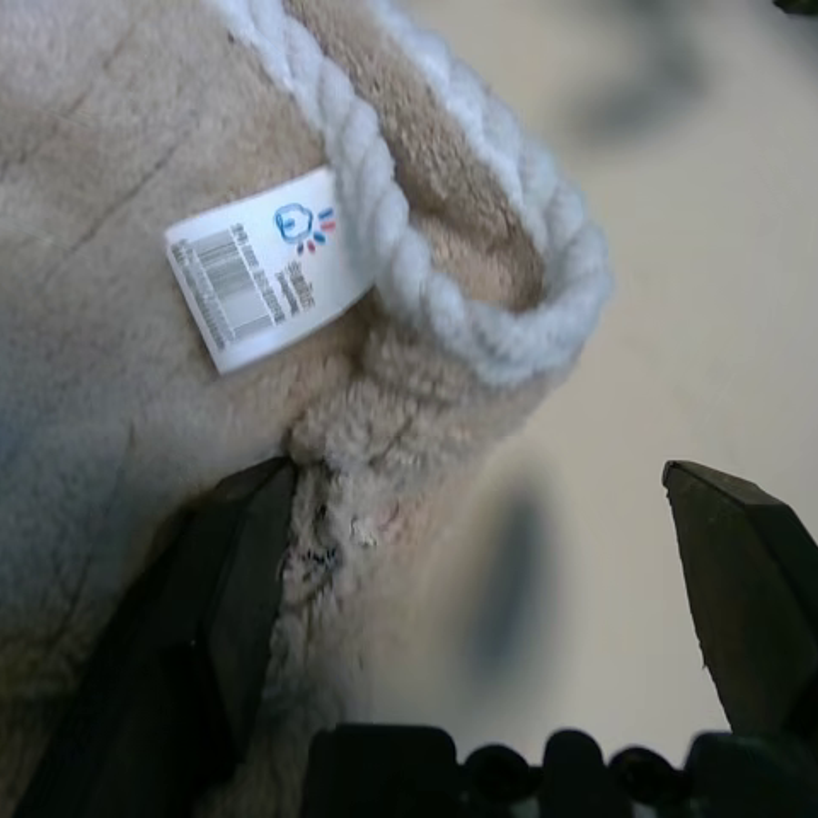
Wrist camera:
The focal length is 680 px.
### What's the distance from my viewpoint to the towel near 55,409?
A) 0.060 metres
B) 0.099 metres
B)

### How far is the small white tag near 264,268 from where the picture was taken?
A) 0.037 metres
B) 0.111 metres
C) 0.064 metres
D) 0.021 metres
B)

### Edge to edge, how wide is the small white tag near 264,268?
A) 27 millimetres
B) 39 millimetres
A)

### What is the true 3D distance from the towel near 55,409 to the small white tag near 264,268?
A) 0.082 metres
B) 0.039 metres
B)

